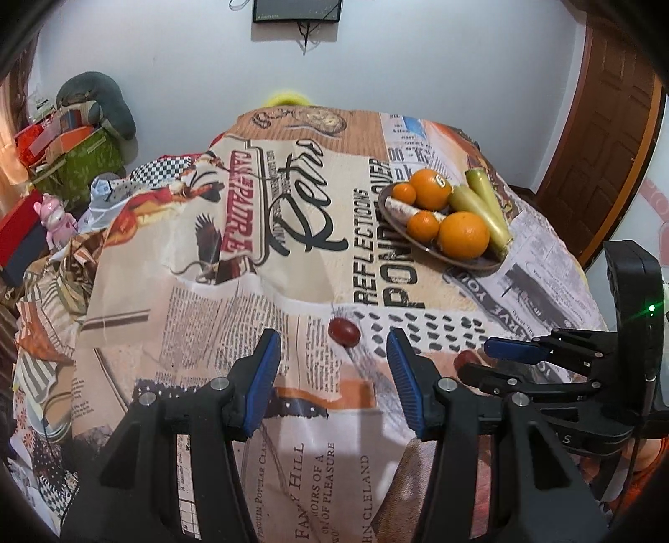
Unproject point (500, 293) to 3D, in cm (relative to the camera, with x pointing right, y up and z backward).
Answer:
(19.5, -2.9, -25.7)

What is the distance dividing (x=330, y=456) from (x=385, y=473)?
0.133ft

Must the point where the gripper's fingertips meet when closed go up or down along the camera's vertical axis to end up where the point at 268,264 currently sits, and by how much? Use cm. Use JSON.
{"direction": "up", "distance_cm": 4.0}

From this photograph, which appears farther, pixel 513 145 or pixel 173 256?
pixel 513 145

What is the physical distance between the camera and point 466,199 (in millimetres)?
290

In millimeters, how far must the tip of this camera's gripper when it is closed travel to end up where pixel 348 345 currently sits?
78

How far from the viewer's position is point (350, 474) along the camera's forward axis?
0.123 m

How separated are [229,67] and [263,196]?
1122 mm

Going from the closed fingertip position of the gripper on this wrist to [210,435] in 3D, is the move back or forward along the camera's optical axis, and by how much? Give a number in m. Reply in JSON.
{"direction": "back", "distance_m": 0.077}

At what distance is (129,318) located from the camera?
0.199m

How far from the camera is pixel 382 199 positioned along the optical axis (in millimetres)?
326

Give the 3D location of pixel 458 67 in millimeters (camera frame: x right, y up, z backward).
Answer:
(713, 1168, -1012)

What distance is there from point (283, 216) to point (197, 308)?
144 mm

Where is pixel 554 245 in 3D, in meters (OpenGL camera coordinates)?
(0.407, 0.044, -0.347)

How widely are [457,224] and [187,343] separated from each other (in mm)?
299

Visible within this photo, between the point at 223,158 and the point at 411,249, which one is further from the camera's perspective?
the point at 223,158

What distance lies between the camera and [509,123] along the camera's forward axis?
4.294 ft

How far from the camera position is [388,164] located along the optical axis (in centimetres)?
45.7

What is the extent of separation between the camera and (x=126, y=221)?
0.235 meters

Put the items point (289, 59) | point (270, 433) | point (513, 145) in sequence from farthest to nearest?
point (513, 145) > point (289, 59) > point (270, 433)

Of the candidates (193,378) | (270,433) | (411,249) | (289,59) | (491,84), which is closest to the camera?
(270,433)

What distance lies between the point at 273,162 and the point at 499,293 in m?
0.386

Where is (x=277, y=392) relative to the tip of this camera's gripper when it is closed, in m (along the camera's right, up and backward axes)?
(-0.038, -0.048, -0.025)

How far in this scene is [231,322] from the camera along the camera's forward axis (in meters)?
0.193

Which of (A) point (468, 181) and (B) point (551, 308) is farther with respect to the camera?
(A) point (468, 181)

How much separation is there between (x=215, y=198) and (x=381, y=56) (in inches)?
50.33

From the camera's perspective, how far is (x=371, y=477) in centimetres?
12.4
